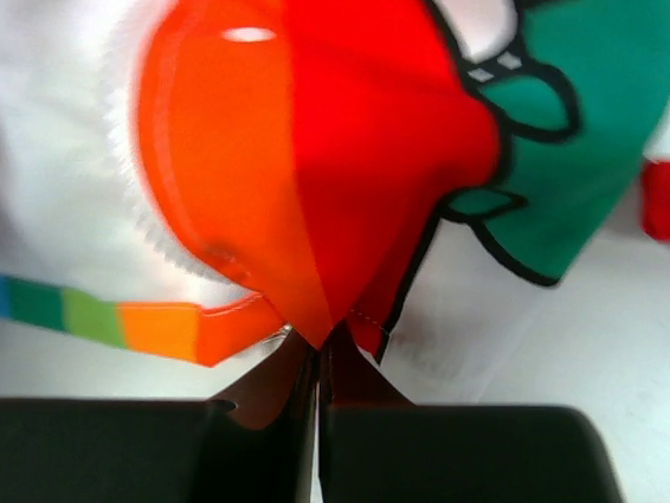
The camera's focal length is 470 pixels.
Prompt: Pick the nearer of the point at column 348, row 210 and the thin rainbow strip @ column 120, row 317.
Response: the point at column 348, row 210

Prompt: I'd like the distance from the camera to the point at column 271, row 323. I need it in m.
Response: 0.167 meters

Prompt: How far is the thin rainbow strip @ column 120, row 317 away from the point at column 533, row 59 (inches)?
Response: 6.7 inches

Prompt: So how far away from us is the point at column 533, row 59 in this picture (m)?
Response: 0.121 meters

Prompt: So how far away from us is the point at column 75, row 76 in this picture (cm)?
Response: 16.3 centimeters

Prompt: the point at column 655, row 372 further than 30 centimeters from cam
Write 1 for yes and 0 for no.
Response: 0

